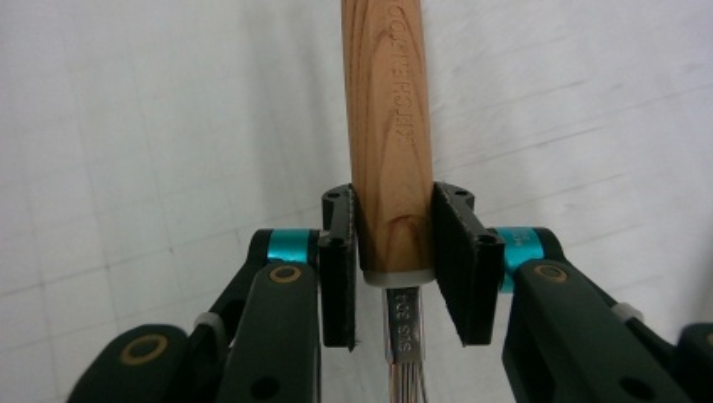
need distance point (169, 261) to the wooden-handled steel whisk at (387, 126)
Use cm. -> The distance separating point (169, 261) and the wooden-handled steel whisk at (387, 126) is roughly 9.8 cm.
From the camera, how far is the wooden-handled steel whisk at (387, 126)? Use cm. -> The wooden-handled steel whisk at (387, 126) lies at roughly 8.1 cm from the camera.
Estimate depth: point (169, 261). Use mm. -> The range from the camera to point (169, 261) is 132 mm.
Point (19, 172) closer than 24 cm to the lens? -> Yes
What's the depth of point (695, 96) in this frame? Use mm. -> The depth of point (695, 96) is 141 mm.
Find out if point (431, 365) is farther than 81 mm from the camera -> Yes
